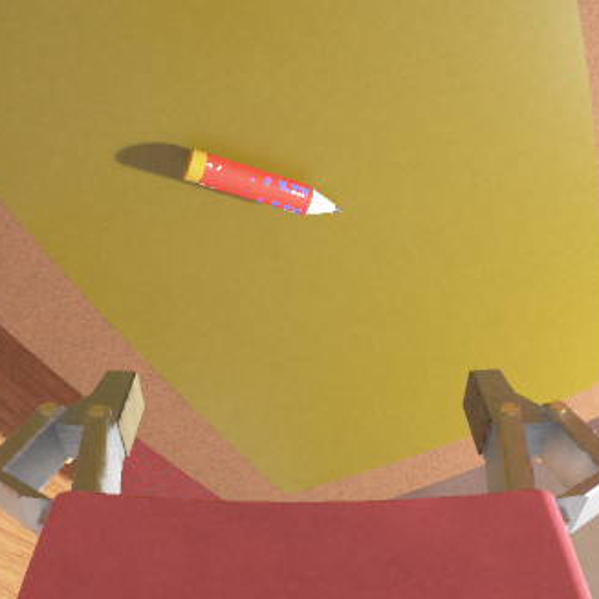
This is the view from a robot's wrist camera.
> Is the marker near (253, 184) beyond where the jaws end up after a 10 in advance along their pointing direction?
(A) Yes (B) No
(B)
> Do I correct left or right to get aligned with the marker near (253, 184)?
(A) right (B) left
(B)
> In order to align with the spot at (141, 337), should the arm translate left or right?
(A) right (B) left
(B)
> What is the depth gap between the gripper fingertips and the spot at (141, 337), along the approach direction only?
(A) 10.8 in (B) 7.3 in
(B)
